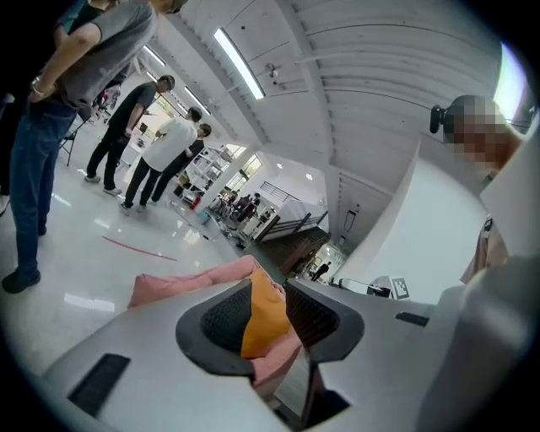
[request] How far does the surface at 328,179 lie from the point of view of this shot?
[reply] 2.50 metres.
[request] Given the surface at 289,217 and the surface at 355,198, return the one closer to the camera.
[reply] The surface at 355,198.
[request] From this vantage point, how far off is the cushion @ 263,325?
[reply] 0.48 metres.
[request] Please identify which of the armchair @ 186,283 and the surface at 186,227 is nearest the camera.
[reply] The armchair @ 186,283.
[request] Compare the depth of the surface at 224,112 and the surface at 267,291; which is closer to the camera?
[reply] The surface at 267,291.
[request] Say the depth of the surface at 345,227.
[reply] 3.37 metres.
